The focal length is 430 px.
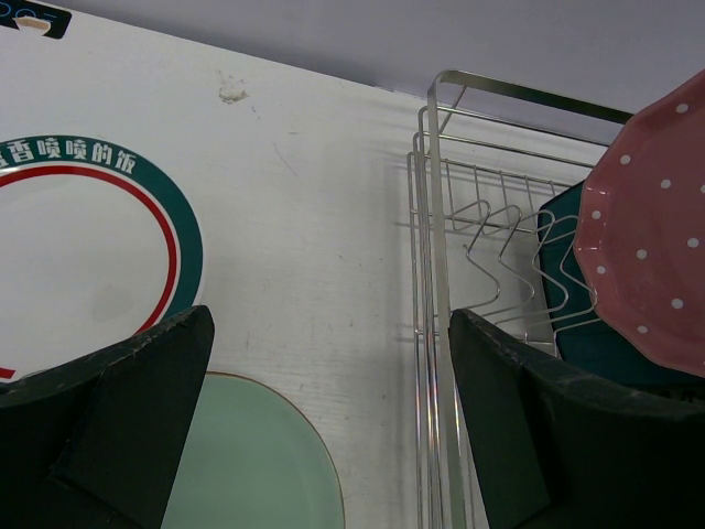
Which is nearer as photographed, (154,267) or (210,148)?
(154,267)

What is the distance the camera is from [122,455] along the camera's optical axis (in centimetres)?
9.3

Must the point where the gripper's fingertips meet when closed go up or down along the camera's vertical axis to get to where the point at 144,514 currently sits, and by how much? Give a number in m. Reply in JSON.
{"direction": "down", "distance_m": 0.042}

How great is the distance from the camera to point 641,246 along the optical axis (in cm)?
30.3

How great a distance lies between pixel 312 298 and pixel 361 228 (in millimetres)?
82

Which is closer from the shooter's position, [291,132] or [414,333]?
[414,333]

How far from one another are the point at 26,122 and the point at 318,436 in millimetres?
339

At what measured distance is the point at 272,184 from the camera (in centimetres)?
38.5

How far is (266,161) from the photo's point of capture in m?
0.392

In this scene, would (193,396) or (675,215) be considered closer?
(193,396)

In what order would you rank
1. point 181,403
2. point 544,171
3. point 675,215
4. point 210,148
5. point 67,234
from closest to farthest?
point 181,403, point 675,215, point 67,234, point 210,148, point 544,171

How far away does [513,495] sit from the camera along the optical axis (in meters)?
0.092

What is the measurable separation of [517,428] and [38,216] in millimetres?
352

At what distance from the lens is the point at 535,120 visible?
491 mm

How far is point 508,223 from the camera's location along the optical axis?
17.13 inches

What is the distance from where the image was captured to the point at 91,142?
32.5cm

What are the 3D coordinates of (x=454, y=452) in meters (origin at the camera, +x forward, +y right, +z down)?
(0.242, 0.062, 0.103)

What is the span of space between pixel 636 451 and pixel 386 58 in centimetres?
45.1

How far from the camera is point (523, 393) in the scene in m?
0.087

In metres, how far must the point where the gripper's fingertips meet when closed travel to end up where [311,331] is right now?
0.202

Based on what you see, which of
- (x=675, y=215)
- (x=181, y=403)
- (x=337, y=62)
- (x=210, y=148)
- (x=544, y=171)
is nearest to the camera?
(x=181, y=403)

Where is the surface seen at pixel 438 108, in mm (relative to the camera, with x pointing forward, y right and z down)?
(357, 79, -133)

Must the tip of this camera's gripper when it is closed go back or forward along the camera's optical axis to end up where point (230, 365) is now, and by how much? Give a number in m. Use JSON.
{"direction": "forward", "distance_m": 0.173}

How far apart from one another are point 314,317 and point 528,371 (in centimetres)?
27.2

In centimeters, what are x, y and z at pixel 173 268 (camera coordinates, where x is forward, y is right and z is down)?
(32.0, -12.7, 0.0)

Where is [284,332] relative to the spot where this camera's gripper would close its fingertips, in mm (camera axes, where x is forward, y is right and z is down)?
(192, -41, 33)

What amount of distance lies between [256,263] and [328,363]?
0.100m
